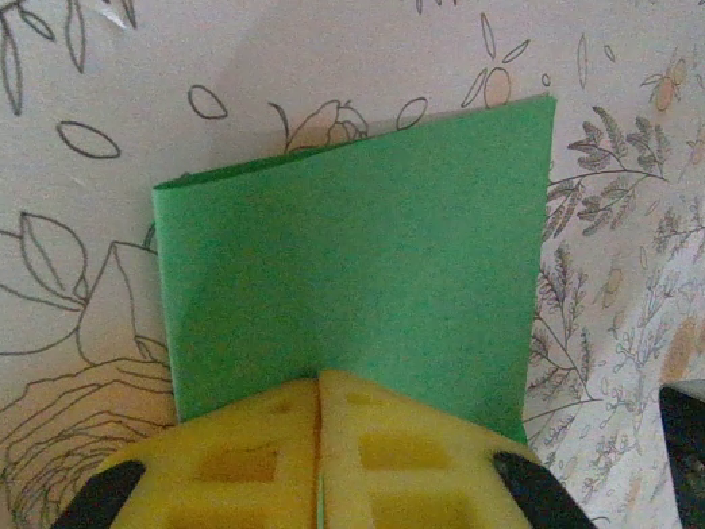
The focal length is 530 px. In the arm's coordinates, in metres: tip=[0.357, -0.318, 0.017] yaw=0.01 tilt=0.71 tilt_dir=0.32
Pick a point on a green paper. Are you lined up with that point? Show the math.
Green paper: pixel (378, 258)
Going straight down, the gripper lands at: (315, 397)
Offset right in the image ≈ 0.012 m
Offset up in the image ≈ 0.025 m
Image right, in the arm's axes = (cos(yaw), sin(yaw)) = (cos(0.01), sin(0.01)) = (1.000, 0.010)
Image up, in the arm's axes = (-sin(yaw), cos(yaw)) = (-0.010, 1.000)
Move = offset right × image right + offset up × image up = 0.012 × (1.000, 0.010) + 0.025 × (-0.010, 1.000) = (0.012, 0.025) m
Goal = tip + move = (0.357, -0.318) + (0.012, 0.025) = (0.369, -0.293) m
Distance to move = √(0.012² + 0.025²) = 0.028 m
Lined up (within 0.02 m)? 0.028 ≥ 0.02, so no
